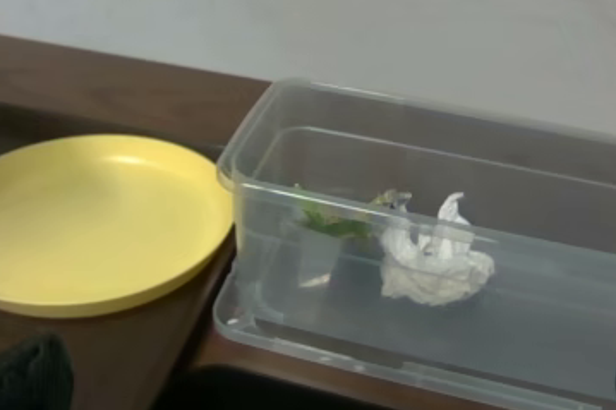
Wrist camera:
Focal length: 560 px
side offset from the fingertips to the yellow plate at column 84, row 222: Left: 0.17 m.
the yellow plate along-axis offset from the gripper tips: 0.25 m.
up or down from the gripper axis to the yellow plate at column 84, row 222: Down.
